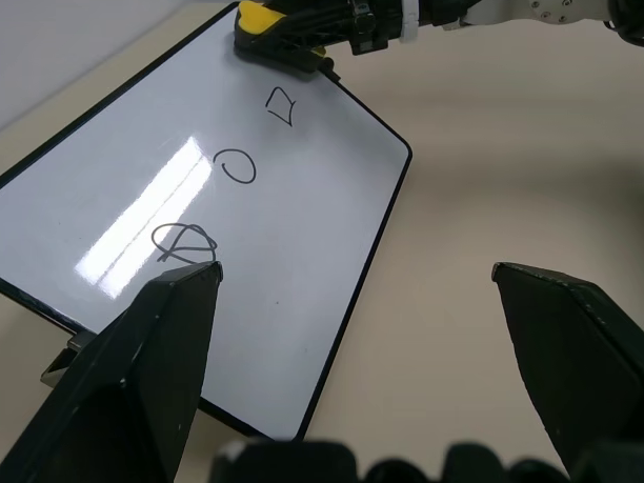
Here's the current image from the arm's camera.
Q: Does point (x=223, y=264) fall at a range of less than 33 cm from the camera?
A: yes
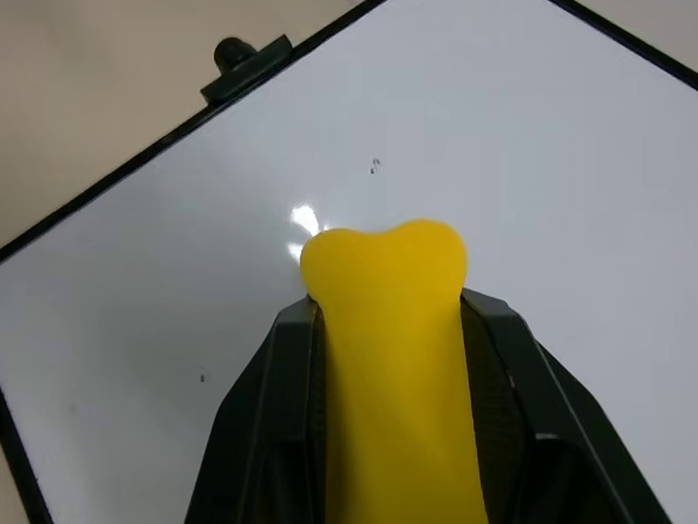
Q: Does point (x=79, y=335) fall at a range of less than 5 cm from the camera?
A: no
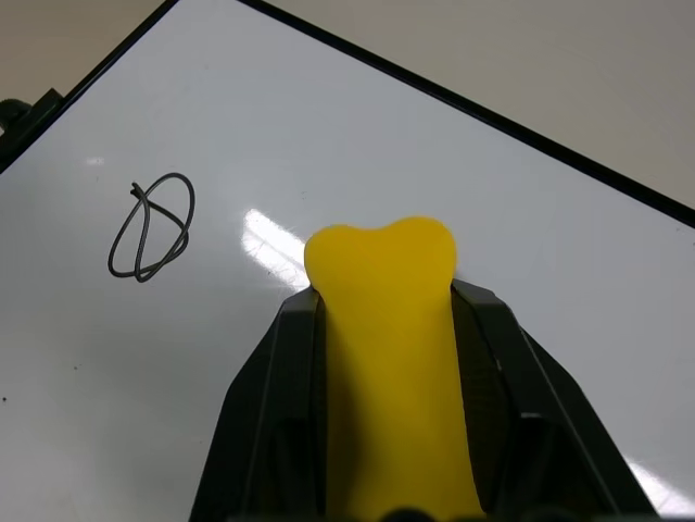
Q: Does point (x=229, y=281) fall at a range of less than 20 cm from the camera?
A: yes
